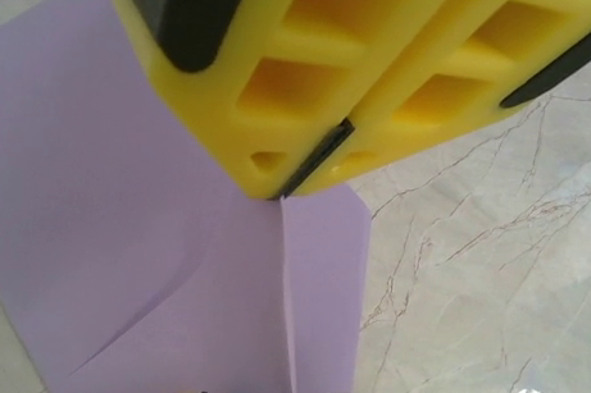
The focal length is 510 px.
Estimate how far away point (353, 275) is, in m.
0.14
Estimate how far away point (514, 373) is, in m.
0.13
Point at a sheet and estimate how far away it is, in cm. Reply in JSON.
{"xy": [116, 216], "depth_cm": 13.9}
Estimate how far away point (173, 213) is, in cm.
14.1
